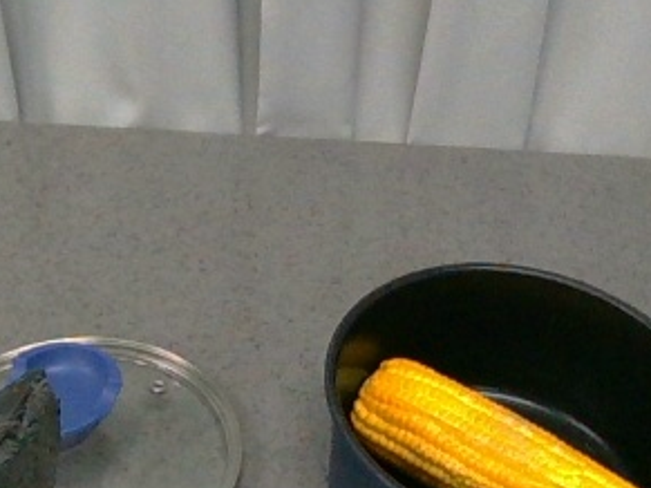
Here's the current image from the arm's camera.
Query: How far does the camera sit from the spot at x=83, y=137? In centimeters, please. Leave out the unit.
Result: 72
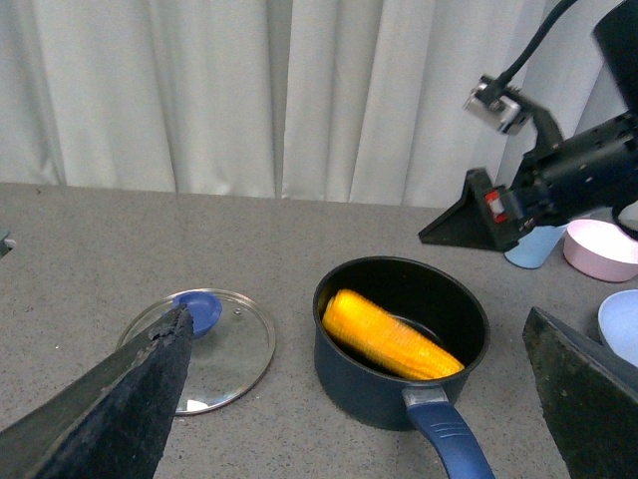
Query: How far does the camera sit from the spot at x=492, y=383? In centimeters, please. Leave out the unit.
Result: 42
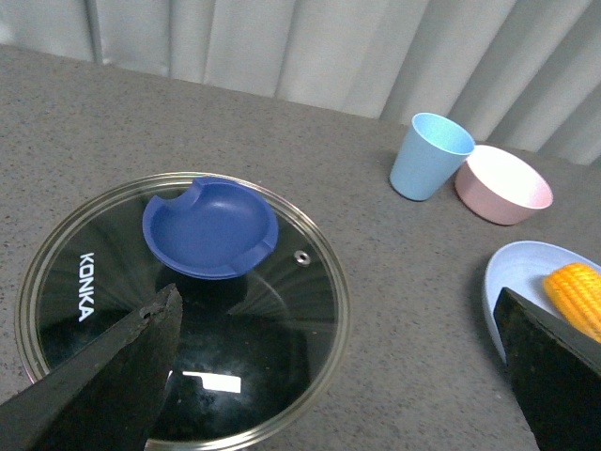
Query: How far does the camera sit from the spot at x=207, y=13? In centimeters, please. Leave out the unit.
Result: 44
